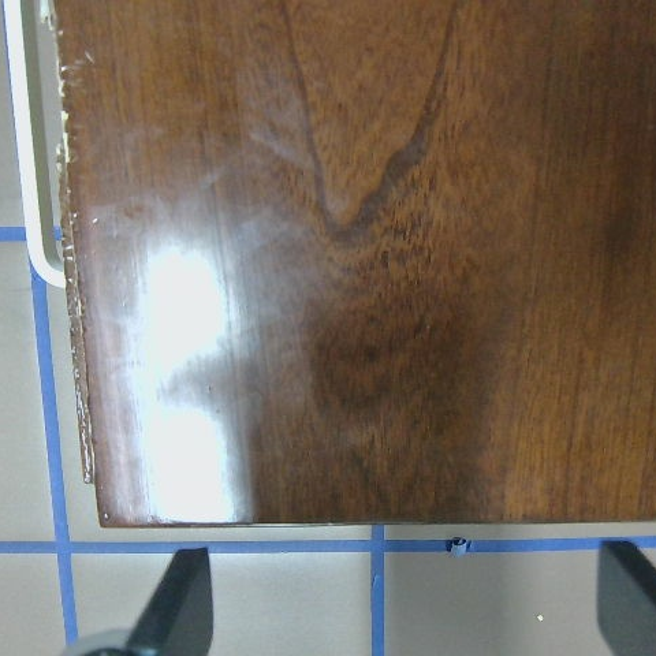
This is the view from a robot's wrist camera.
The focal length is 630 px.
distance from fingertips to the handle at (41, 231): 22.3 centimeters
